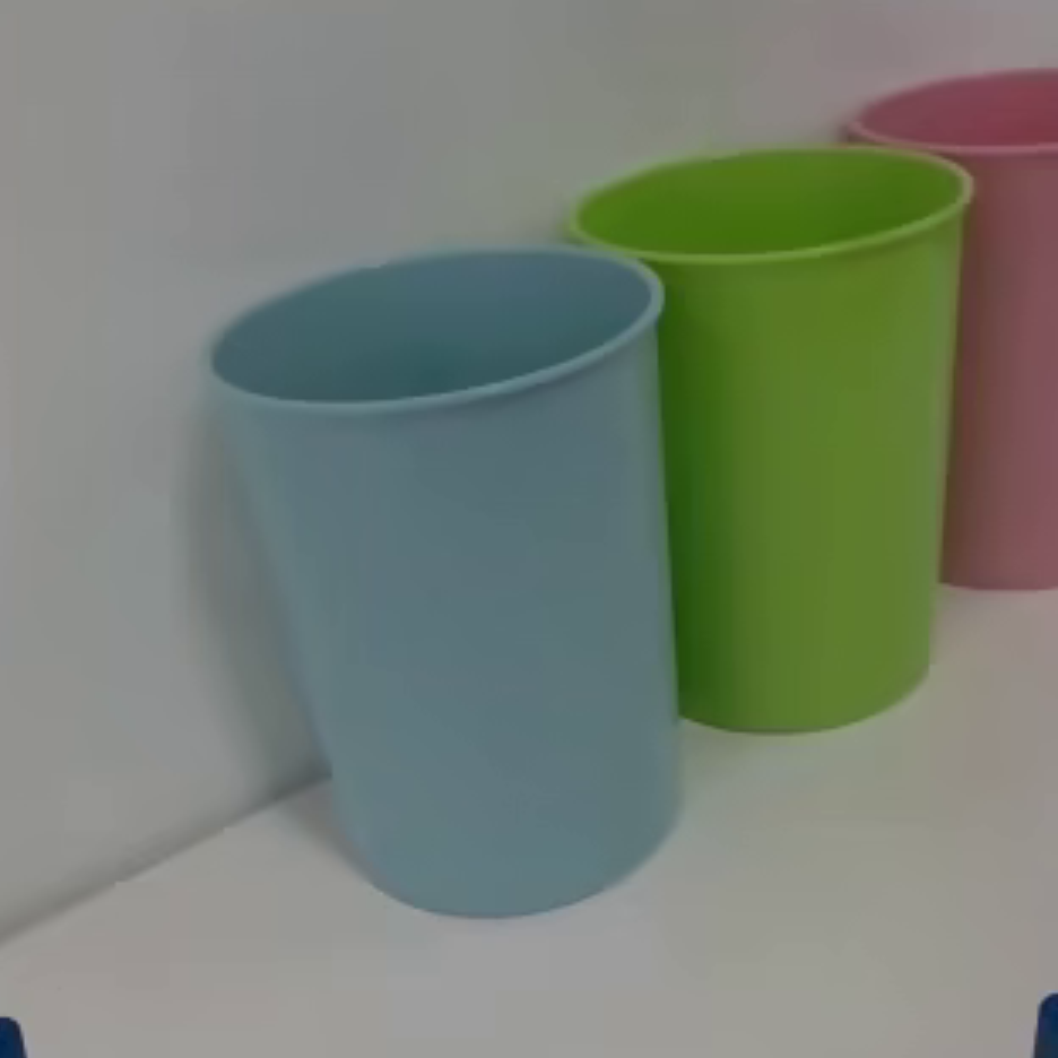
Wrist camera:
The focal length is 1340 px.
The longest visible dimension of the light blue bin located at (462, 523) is 26.3cm.
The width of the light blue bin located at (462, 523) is 14.5cm.
